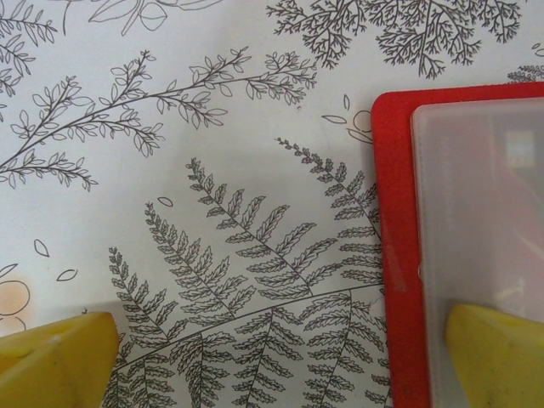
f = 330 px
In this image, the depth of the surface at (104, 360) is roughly 0.09 meters.
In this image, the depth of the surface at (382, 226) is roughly 0.10 meters.
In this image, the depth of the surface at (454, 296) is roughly 0.10 meters.
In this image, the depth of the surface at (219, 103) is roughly 0.11 meters.
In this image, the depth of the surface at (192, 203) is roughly 0.10 meters.
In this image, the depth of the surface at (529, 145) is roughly 0.10 meters.
